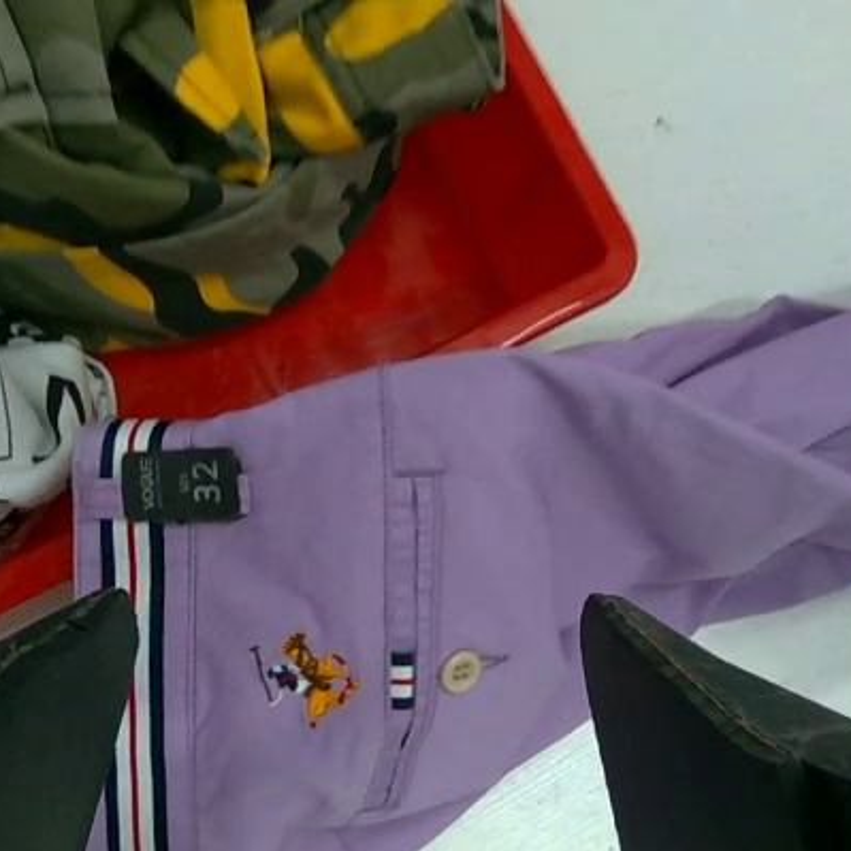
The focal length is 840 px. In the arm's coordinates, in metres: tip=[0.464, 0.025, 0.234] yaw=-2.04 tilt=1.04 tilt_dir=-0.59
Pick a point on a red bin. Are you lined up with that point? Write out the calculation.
Red bin: at (466, 257)
Going straight down, the gripper lands at: (298, 625)
Offset right in the image ≈ 0.082 m
Offset up in the image ≈ 0.172 m
Image right, in the arm's axes = (cos(yaw), sin(yaw)) = (cos(-2.04), sin(-2.04)) = (-0.452, -0.892)
Image up, in the arm's axes = (-sin(yaw), cos(yaw)) = (0.892, -0.452)
Move = offset right × image right + offset up × image up = 0.082 × (-0.452, -0.892) + 0.172 × (0.892, -0.452) = (0.116, -0.151) m
New position = tip + move = (0.464, 0.025) + (0.116, -0.151) = (0.580, -0.126) m
Length of the move = √(0.116² + (-0.151)²) = 0.190 m
Lined up (within 0.02 m)? 0.190 ≥ 0.02, so no
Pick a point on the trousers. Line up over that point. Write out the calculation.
Trousers: at (572, 472)
Going straight down, the gripper lands at: (298, 625)
Offset right in the image ≈ 0.090 m
Offset up in the image ≈ 0.051 m
Image right, in the arm's axes = (cos(yaw), sin(yaw)) = (cos(-2.04), sin(-2.04)) = (-0.452, -0.892)
Image up, in the arm's axes = (-sin(yaw), cos(yaw)) = (0.892, -0.452)
Move = offset right × image right + offset up × image up = 0.090 × (-0.452, -0.892) + 0.051 × (0.892, -0.452) = (0.005, -0.103) m
New position = tip + move = (0.464, 0.025) + (0.005, -0.103) = (0.469, -0.078) m
Length of the move = √(0.005² + (-0.103)²) = 0.103 m
Lined up already (within 0.02 m)? 0.103 ≥ 0.02, so no
